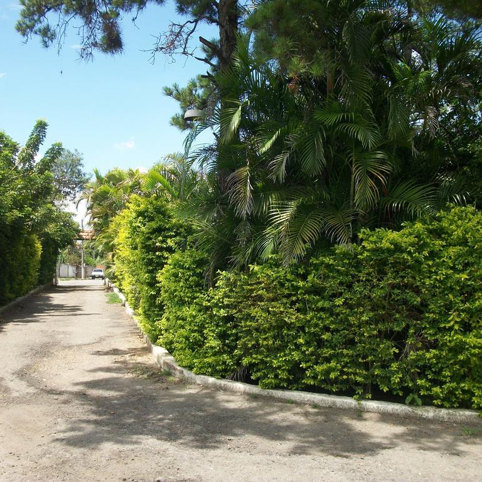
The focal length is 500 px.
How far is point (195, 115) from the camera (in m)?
8.070
